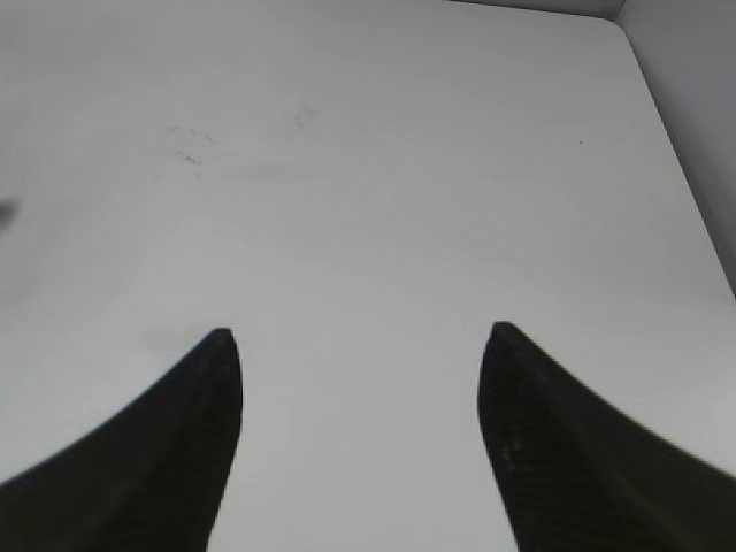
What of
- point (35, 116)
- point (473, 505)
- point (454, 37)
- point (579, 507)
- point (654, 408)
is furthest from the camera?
point (454, 37)

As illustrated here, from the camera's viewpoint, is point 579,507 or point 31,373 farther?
point 31,373

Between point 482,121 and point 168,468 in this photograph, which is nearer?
point 168,468

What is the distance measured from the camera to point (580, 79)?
549 millimetres

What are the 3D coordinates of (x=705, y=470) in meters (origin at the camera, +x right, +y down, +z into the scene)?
(0.042, 0.027, 0.071)

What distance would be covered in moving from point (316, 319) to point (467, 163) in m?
0.191

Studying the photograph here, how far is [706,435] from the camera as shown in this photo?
341 mm

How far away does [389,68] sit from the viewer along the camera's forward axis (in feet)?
1.749

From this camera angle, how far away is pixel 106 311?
13.89 inches

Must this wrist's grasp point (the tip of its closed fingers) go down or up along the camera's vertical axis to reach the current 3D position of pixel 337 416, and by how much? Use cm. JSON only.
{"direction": "down", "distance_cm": 6.8}

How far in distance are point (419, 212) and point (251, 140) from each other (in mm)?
149

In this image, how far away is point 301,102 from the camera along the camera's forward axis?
49.1 centimetres

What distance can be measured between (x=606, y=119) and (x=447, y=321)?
275 millimetres

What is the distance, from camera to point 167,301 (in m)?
0.361

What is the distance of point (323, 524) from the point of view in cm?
29.2

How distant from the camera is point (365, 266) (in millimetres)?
393

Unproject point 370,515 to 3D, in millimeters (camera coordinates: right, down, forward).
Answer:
(0, 136, 297)

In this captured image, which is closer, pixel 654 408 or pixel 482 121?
pixel 654 408

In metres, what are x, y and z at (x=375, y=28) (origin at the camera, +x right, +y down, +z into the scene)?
(0.005, -0.229, 0.571)

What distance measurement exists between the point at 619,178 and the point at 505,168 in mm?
95

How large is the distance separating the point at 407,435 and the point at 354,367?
2.02 inches

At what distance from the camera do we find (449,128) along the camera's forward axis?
19.25 inches

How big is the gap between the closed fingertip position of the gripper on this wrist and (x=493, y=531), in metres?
0.223

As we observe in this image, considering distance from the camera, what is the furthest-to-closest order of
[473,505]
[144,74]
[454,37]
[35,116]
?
[454,37], [144,74], [35,116], [473,505]

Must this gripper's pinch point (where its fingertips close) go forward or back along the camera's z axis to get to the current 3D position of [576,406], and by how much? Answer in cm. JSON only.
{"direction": "back", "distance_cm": 3.4}

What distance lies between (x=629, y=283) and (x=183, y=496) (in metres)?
0.384

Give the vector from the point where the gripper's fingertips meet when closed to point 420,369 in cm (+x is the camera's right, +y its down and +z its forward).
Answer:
(3.2, 4.5, 22.8)
